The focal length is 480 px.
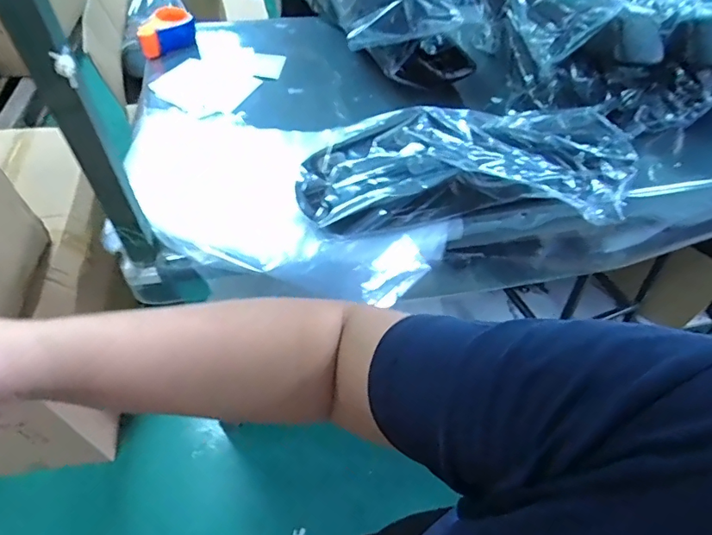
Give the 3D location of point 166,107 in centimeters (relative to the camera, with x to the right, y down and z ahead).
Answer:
(-39.9, -33.7, 101.1)

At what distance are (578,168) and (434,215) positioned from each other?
0.25m

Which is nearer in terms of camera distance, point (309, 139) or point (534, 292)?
point (309, 139)

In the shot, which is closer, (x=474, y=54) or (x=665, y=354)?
(x=665, y=354)

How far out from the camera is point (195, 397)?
0.962 feet

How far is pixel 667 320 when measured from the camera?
4.640 ft

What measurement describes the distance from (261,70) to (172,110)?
241mm

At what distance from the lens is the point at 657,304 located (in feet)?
4.43

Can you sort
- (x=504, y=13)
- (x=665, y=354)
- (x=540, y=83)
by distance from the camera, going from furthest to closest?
(x=504, y=13), (x=540, y=83), (x=665, y=354)

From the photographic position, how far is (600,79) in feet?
2.98

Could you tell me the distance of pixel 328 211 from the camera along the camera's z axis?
73.5 cm

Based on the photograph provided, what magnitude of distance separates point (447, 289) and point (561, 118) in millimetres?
596

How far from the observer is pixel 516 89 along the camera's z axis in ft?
3.36

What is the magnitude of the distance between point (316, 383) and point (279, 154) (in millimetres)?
780

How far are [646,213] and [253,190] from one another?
2.700ft

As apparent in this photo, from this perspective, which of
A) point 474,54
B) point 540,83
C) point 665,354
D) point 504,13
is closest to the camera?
point 665,354

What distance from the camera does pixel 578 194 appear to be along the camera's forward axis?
0.79 metres

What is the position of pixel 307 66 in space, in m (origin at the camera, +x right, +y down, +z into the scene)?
(-0.135, -0.556, 1.330)

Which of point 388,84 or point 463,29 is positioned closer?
point 463,29

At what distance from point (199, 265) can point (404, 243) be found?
0.33 meters

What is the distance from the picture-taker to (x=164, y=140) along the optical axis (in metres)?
0.98

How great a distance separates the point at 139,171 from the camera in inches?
39.83

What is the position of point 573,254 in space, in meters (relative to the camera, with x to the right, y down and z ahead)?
(0.482, -0.030, 1.060)
